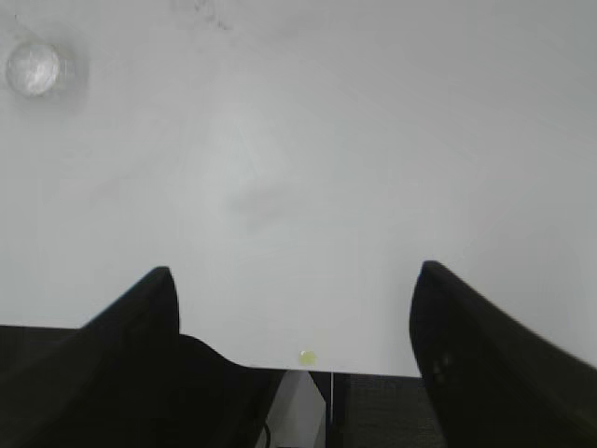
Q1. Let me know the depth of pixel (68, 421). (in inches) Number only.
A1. 2.4

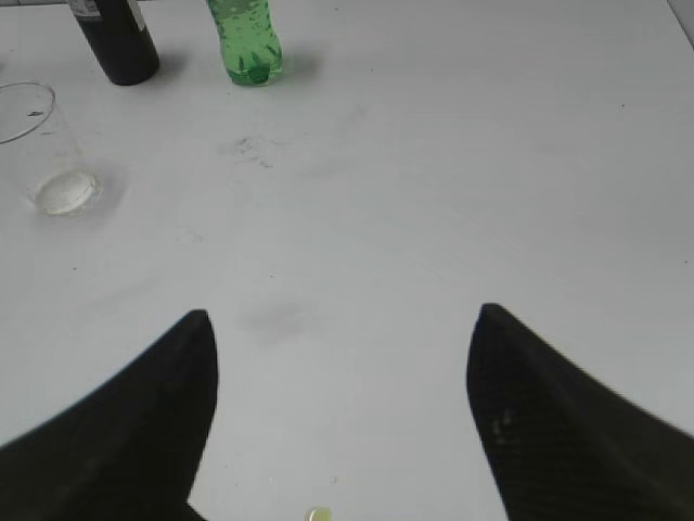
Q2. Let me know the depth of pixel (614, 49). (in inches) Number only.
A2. 21.1

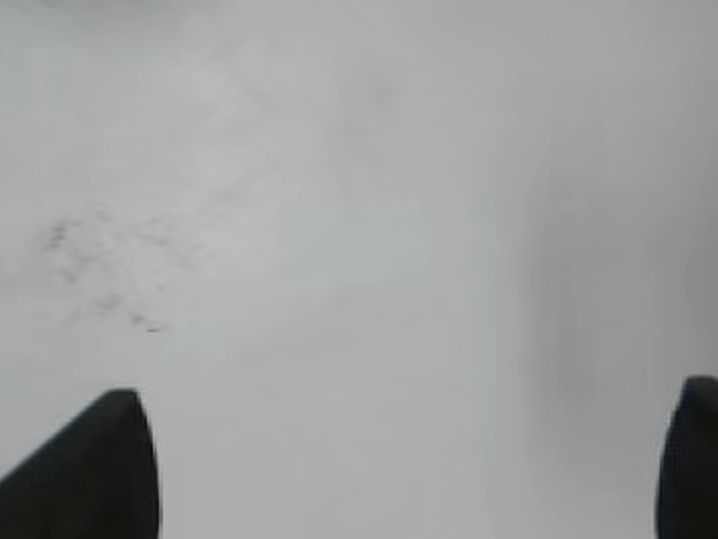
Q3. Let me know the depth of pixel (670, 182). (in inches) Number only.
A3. 12.1

